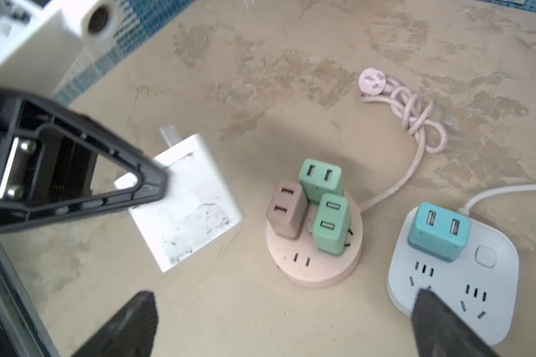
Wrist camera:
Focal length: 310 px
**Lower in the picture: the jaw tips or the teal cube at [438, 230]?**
the jaw tips

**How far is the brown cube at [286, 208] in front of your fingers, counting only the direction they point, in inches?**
roughly 6.6 inches

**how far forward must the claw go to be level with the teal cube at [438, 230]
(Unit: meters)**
roughly 0.129 meters

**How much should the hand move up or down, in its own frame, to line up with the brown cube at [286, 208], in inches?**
down 3.9 inches

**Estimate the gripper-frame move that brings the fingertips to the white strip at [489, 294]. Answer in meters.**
right 0.173 meters, down 0.140 meters, forward 0.113 meters

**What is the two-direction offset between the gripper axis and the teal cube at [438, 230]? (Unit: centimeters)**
right 12.6 centimeters, down 8.9 centimeters

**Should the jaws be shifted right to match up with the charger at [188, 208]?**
nope

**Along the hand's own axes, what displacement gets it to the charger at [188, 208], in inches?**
left 2.1 inches, down 1.0 inches, forward 3.1 inches

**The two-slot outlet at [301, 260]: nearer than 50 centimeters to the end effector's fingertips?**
yep

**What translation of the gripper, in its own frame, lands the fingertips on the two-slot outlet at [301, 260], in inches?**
right 0.7 inches, down 5.9 inches, forward 6.3 inches

